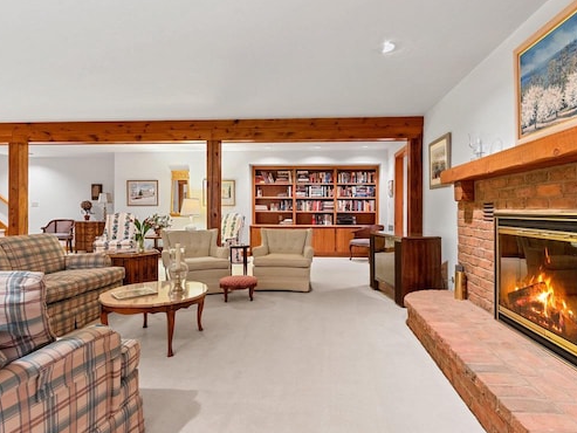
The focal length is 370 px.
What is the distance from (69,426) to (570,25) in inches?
121

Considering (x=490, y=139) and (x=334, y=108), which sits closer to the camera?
(x=490, y=139)

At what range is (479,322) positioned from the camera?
8.48 ft

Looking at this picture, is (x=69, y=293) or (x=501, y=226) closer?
(x=501, y=226)

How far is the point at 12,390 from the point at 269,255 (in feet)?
12.7

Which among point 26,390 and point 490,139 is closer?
point 26,390

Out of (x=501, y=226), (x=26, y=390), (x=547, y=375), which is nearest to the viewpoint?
(x=26, y=390)

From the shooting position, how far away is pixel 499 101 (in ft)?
9.24

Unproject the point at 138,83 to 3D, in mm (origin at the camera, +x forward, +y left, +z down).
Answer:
(3754, 1521, -1354)

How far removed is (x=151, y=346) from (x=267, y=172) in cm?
592

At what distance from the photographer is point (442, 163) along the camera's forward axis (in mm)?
4137

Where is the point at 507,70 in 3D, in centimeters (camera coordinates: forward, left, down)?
(268, -166, -110)

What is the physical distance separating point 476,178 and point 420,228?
2.22m

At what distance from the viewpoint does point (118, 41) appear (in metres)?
2.78

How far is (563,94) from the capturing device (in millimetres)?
2015

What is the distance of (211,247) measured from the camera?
517 centimetres

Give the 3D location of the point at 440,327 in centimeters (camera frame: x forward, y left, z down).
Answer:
(249, -104, 75)

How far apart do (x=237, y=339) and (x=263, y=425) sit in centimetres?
126

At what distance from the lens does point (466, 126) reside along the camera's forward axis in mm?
3479

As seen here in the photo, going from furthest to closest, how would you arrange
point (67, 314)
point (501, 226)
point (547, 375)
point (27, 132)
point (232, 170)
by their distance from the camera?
point (232, 170)
point (27, 132)
point (67, 314)
point (501, 226)
point (547, 375)

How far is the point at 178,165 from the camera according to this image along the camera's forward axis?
27.5ft

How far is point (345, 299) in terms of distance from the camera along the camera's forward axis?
4481 millimetres

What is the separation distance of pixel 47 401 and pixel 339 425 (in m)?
1.30
